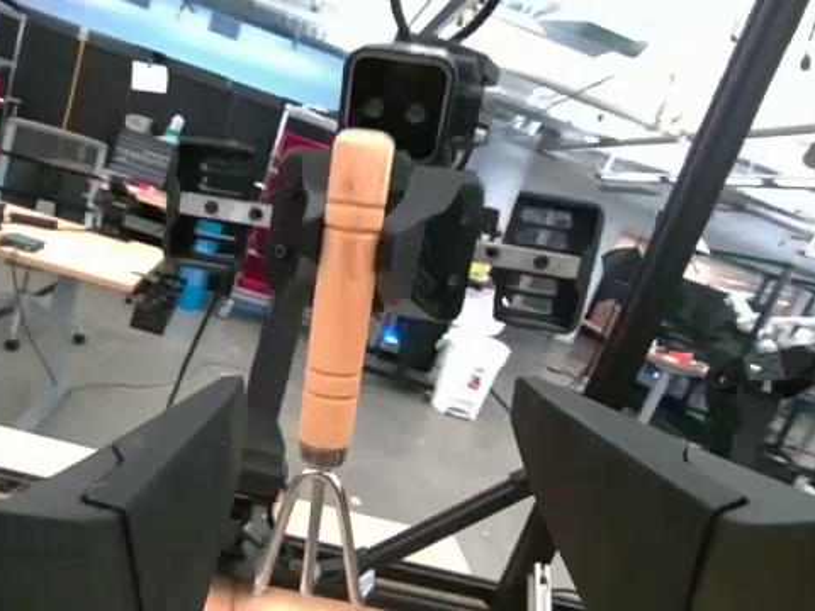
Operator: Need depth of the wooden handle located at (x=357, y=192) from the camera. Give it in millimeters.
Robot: Estimated at 153 millimeters.
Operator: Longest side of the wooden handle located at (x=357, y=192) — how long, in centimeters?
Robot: around 9.9 centimeters
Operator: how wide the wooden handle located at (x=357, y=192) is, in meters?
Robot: My estimate is 0.017 meters.
